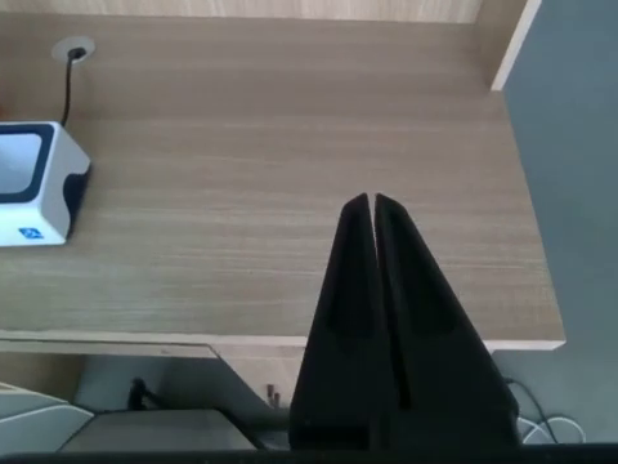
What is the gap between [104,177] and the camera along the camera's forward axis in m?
0.485

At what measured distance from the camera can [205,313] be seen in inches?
15.73

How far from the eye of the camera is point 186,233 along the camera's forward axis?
0.444 m

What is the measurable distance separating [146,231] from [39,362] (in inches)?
27.46

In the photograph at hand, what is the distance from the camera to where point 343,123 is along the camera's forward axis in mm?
517

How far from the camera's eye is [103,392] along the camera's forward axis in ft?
3.521

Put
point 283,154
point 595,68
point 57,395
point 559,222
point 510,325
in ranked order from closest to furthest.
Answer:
point 510,325 → point 283,154 → point 57,395 → point 559,222 → point 595,68

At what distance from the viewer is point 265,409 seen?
1.030 m

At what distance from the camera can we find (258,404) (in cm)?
103.9

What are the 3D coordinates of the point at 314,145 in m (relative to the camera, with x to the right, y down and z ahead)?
(0.008, -0.103, 0.500)

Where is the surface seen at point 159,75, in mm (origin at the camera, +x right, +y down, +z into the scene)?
(-198, -208, 572)

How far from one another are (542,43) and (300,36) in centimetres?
161.2

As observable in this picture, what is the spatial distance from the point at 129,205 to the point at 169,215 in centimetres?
4.7

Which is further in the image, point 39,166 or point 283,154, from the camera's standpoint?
point 283,154

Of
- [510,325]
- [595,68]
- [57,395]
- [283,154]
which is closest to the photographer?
[510,325]

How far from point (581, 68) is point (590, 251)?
2.934 feet

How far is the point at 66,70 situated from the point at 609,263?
1445mm

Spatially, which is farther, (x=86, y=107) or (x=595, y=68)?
(x=595, y=68)

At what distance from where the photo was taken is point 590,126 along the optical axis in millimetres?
1511

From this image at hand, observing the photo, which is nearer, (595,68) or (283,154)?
(283,154)

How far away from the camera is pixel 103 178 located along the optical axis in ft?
1.591

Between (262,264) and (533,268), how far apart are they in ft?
0.907

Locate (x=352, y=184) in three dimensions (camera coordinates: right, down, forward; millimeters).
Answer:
(49, -52, 469)
